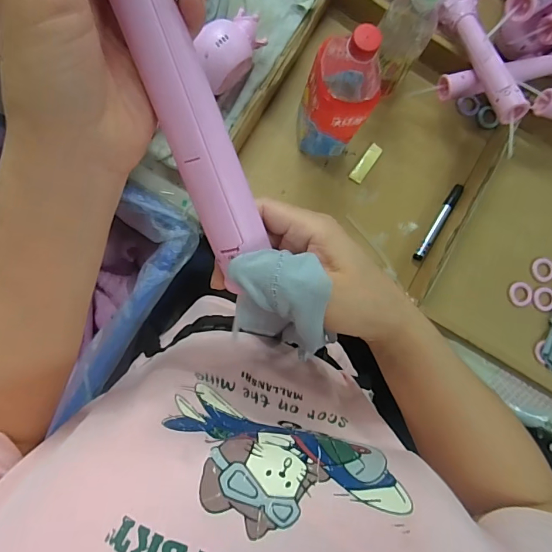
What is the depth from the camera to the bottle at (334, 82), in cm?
51.1
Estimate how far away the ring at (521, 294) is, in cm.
62.9
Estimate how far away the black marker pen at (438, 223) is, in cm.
62.4
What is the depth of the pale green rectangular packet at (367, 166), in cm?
62.1
